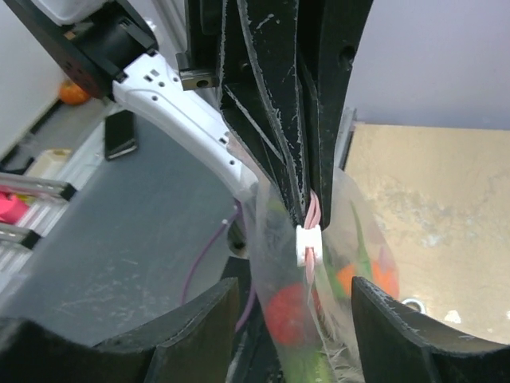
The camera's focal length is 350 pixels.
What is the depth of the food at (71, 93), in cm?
245.0
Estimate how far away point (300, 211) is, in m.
0.159
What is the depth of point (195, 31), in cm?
15.1
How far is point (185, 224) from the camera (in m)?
0.587
